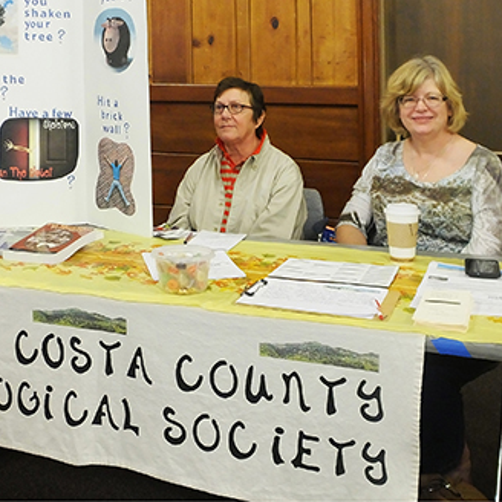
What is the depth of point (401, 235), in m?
1.975
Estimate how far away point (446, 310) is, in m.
1.565
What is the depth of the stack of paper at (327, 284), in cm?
175.4
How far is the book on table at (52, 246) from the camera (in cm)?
210.9
